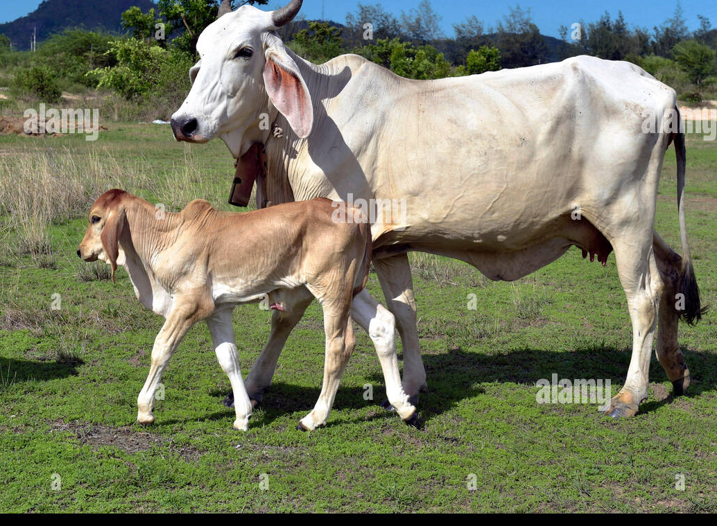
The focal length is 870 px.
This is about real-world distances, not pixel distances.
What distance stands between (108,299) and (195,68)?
3.62 meters

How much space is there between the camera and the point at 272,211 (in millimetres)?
5275

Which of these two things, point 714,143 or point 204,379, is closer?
point 204,379

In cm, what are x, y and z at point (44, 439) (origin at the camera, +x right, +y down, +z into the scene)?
(-186, 104, 517)

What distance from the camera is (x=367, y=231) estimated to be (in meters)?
5.39

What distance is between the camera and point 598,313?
855 centimetres

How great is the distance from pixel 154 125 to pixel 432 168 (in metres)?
19.2

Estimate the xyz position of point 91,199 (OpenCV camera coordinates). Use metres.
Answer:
(-3.61, -0.87, 11.81)

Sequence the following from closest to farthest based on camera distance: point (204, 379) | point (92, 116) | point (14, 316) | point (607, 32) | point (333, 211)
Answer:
point (333, 211) → point (204, 379) → point (14, 316) → point (92, 116) → point (607, 32)

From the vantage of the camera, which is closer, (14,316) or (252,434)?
(252,434)

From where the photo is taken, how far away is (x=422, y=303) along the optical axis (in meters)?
8.76

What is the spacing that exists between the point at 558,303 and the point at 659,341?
8.17ft

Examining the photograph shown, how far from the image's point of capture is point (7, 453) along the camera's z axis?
16.3 feet

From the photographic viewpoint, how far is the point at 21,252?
9.83 metres

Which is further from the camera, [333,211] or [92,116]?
[92,116]

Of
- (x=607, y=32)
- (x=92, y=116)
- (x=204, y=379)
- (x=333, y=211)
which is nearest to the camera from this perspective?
(x=333, y=211)

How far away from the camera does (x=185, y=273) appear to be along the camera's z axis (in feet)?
17.2

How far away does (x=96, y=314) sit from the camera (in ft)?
25.3

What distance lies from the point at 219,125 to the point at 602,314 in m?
4.84

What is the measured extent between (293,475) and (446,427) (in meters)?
1.23

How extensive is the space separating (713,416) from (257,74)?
3826 millimetres

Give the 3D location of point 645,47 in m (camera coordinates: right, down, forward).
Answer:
(20.13, -15.14, 60.49)
